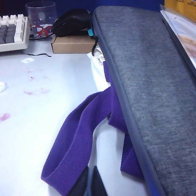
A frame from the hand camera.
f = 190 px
Please tell me the depth of the grey sleeve at (159, 93) as seen from the camera. -> 217 millimetres.
Please tell me the depth of the surface at (88, 159) as seen from the camera. -> 224 millimetres.
Please tell me the depth of the surface at (75, 117) as seen from the camera. -> 289 millimetres.
Please tell me the depth of the surface at (38, 125) as seen from the camera. -> 298 millimetres.
Please tell me the depth of the surface at (75, 18) as seen from the camera. -> 472 millimetres.
Please tell me the depth of the surface at (50, 26) as seen from the camera. -> 539 millimetres.
the surface at (77, 88) or the surface at (167, 182) nearer to camera -> The surface at (167, 182).
